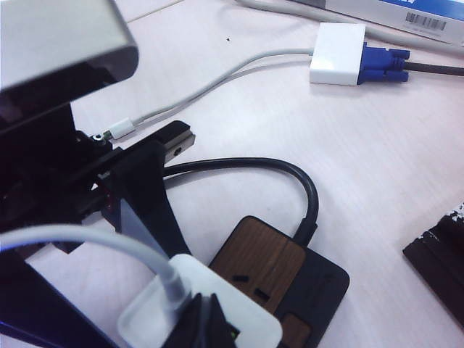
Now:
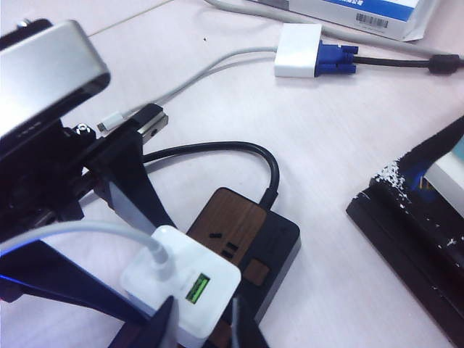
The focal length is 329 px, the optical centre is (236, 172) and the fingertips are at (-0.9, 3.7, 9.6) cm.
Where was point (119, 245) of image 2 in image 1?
[122, 279]
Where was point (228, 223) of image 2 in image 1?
[256, 263]
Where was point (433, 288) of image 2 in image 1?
out of view
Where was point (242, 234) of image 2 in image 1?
[274, 279]
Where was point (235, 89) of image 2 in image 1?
[262, 96]
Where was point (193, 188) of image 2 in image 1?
[213, 212]
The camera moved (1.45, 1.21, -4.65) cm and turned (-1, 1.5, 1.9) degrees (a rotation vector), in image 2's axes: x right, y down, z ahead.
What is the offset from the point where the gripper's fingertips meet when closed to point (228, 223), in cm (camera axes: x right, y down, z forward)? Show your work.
Match in image 1: (256, 263)
Lens distortion: small
Without the rotation = (256, 263) rotated by (1, -1.5, -1.9) degrees = (250, 256)
Parallax in y = 256 - 223 = 33 px
Pixels from centre = 256 - 172 = 84 px
Depth = (focal length * move down - pixels from centre * move ahead) / parallax = (329 * 1.21 - 84 * (-4.65)) / 33 = (398.09 - (-390.6)) / 33 = 788.69 / 33 = 23.9 cm
Right of the camera = (x - centre x) * depth / focal length = (228 - 236) * 23.9 / 329 = -0.6 cm
Down from the camera = (y - centre y) * depth / focal length = (223 - 172) * 23.9 / 329 = 3.7 cm
Offset = (right, down, depth) - fingertips = (-0.6, 3.7, 23.9) - (-0.9, 3.7, 9.6) = (0.3, 0.0, 14.3) cm
Between the fingers? no
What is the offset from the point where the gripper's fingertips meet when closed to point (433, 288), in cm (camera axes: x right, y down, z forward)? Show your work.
Match in image 1: out of view, so can't triangulate
Depth by eye: about 20.2 cm
Right of the camera = (x - centre x) * depth / focal length = (433 - 236) * 20.2 / 329 = 12.1 cm
Down from the camera = (y - centre y) * depth / focal length = (288 - 172) * 20.2 / 329 = 7.1 cm
Offset = (right, down, depth) - fingertips = (12.1, 7.1, 20.2) - (-0.9, 3.7, 9.6) = (13.0, 3.4, 10.6) cm
Between the fingers? no
